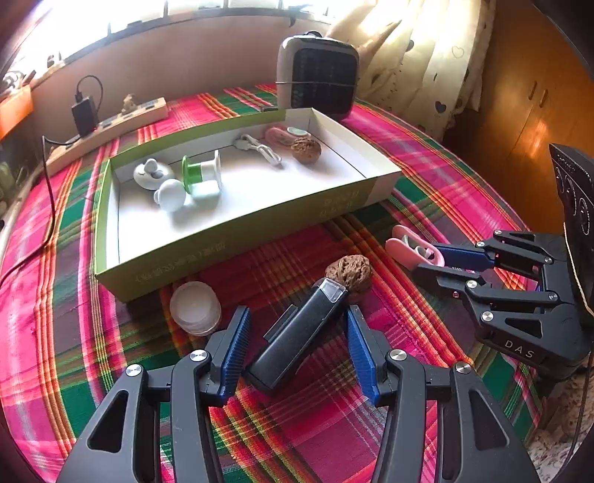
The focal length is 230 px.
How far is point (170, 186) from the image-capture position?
0.488 feet

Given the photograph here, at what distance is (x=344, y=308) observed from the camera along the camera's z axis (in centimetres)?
11.9

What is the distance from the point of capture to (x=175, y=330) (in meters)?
0.11

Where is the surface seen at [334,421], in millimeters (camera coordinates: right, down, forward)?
(20, 89, 95)

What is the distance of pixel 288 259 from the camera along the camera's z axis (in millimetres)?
152

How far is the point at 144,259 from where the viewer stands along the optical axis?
0.10m

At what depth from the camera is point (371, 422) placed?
95 millimetres

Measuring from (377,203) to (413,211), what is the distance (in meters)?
0.04

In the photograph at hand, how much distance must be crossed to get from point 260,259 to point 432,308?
12.7cm

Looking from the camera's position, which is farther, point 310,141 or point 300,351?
point 310,141

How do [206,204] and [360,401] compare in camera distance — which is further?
[206,204]

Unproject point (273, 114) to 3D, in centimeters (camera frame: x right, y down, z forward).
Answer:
(-2.6, -15.4, 22.3)

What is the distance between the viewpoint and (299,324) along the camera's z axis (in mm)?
104

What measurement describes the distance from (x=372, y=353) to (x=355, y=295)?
0.05 m

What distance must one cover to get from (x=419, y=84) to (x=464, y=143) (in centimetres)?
39.4

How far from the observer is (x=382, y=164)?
192 millimetres

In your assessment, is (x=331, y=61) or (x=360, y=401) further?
(x=331, y=61)
